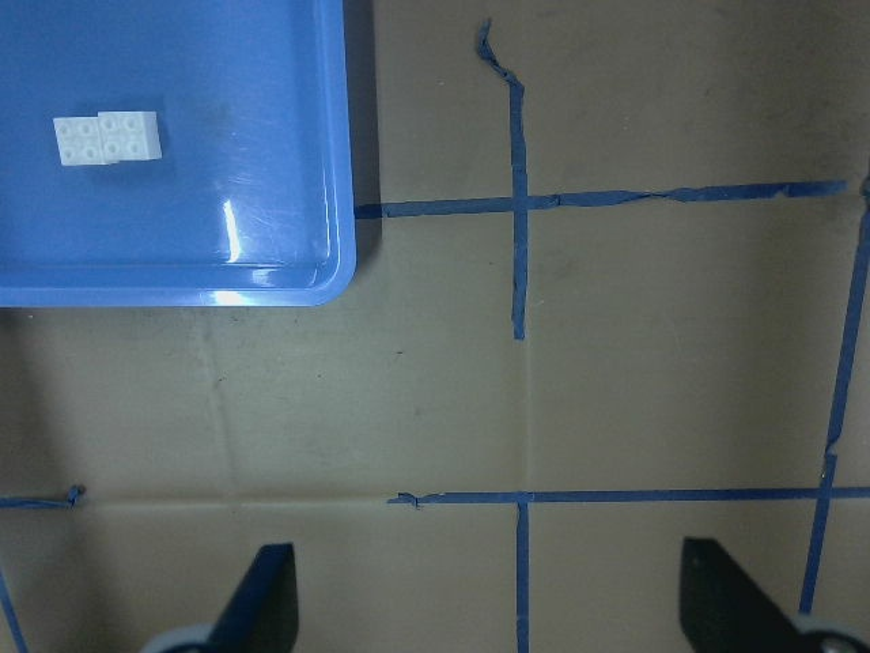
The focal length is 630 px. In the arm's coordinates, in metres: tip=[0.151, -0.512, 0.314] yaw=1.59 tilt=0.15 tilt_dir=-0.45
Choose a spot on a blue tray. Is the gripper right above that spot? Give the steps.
Blue tray: pixel (239, 218)
Spot straight below the gripper: (484, 298)
Error right in the image ≈ -0.179 m
Error up in the image ≈ 0.063 m
Image right, in the arm's axes = (cos(yaw), sin(yaw)) = (cos(1.59), sin(1.59)) = (-0.019, 1.000)
Image up, in the arm's axes = (-sin(yaw), cos(yaw)) = (-1.000, -0.019)
Move = error right × image right + error up × image up = -0.179 × (-0.019, 1.000) + 0.063 × (-1.000, -0.019) = (-0.060, -0.180) m
New position = tip + move = (0.151, -0.512) + (-0.060, -0.180) = (0.091, -0.692) m
Length of the move = √((-0.060)² + (-0.180)²) = 0.190 m
Lined up (within 0.02 m)? 0.190 ≥ 0.02, so no
